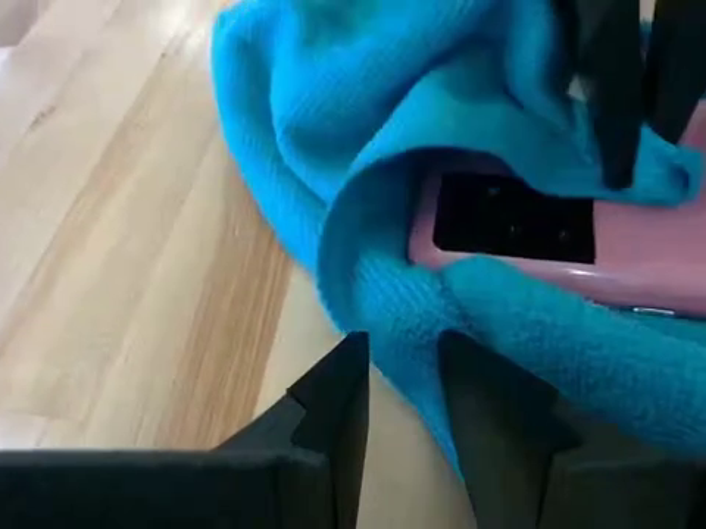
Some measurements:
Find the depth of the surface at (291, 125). That's 144mm.
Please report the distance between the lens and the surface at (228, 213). 165mm or so.
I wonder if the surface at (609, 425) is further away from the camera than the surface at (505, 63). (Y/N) N.
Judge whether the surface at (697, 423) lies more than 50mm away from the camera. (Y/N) Y.
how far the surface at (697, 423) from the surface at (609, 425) ~51mm
